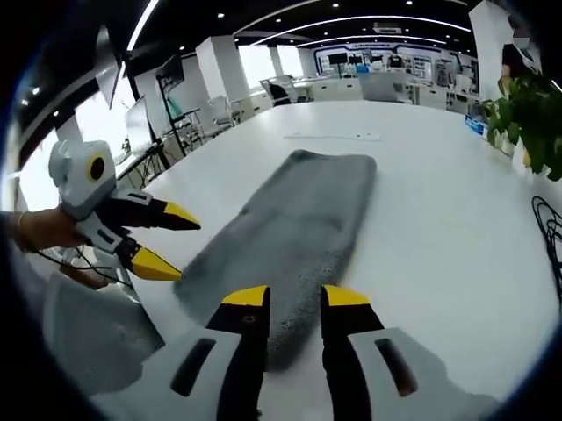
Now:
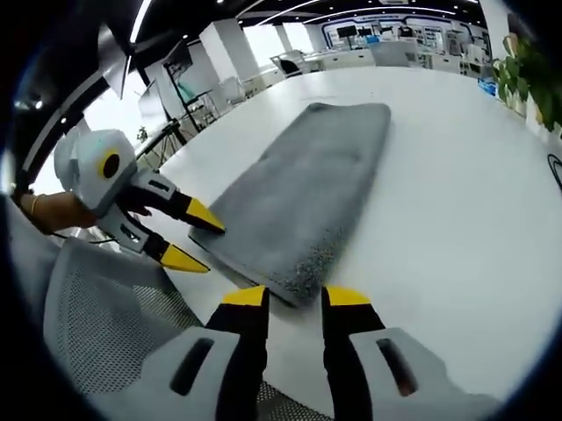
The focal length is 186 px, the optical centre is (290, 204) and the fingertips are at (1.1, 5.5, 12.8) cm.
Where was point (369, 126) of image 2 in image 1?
[352, 183]
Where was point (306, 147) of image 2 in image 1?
[287, 204]
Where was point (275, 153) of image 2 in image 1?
[256, 208]
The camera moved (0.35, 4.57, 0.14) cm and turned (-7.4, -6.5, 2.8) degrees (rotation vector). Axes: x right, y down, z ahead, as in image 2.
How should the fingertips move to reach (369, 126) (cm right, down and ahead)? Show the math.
In image 1: (352, 183)
Lens distortion: too large to triangulate
Depth by eye ≈ 24.7 cm
Right of the camera ≈ 12.0 cm
Down from the camera ≈ -11.9 cm
Offset = (right, down, depth) - fingertips = (12.0, -11.9, 24.7) - (1.1, 5.5, 12.8) = (10.9, -17.4, 11.9) cm
Would closing now pinch that exact spot? no
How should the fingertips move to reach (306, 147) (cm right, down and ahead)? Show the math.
In image 1: (287, 204)
Lens distortion: too large to triangulate
Depth by eye ≈ 26.2 cm
Right of the camera ≈ 2.3 cm
Down from the camera ≈ -8.3 cm
Offset = (right, down, depth) - fingertips = (2.3, -8.3, 26.2) - (1.1, 5.5, 12.8) = (1.2, -13.8, 13.4) cm
Would closing now pinch that exact spot? no
